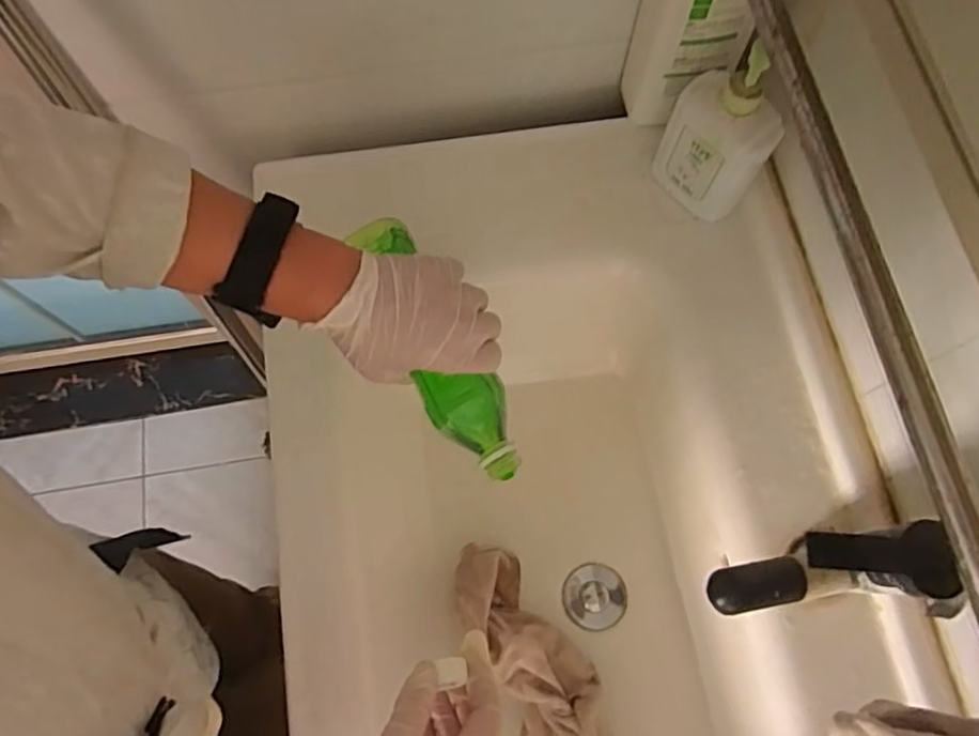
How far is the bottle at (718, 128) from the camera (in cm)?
57.6
